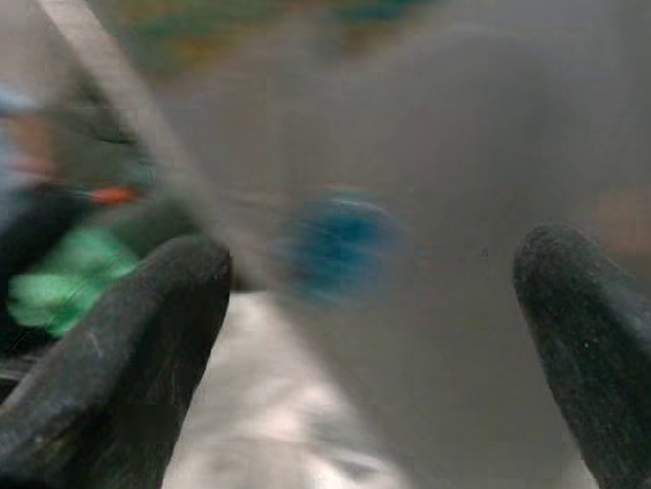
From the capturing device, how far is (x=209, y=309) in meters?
0.09

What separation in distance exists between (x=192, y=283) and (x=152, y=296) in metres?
0.01

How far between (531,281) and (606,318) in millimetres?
21

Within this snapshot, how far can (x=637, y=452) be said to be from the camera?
62 mm

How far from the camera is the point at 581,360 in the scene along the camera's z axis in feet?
0.24

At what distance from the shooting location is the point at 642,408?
2.41 inches

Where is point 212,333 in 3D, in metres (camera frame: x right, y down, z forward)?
(-0.023, 0.018, 0.098)

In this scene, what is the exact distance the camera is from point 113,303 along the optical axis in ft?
0.23

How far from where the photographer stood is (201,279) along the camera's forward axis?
86 mm

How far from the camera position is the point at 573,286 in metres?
0.08

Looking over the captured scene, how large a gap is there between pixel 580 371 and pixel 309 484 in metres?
0.87

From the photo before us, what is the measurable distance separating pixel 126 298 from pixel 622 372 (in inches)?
2.85

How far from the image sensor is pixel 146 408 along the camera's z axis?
0.07 metres

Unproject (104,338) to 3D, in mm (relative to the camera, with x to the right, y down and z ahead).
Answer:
(-29, 12, 62)

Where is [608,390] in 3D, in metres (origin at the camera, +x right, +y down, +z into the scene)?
(0.042, 0.022, 0.068)

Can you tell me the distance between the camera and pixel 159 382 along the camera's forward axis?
6.9 centimetres
